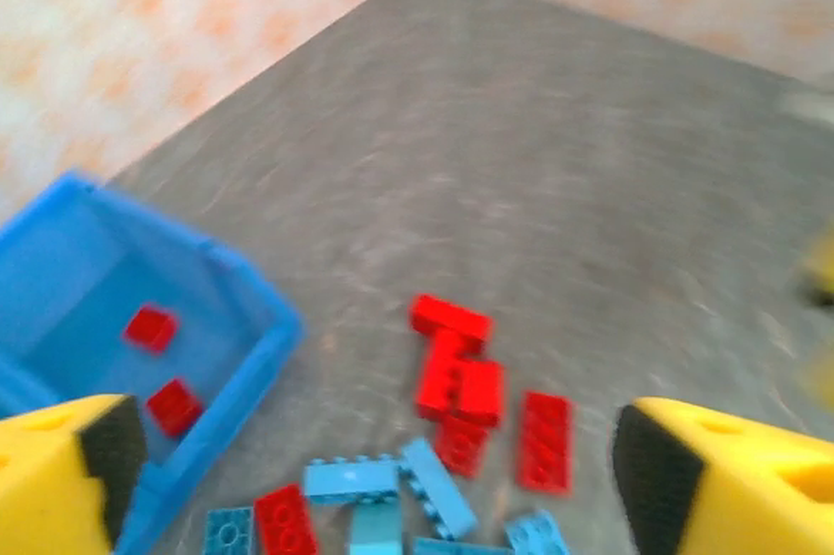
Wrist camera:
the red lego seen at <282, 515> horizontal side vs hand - Left
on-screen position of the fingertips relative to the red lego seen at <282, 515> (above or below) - Above
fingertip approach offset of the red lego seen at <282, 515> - 18 cm
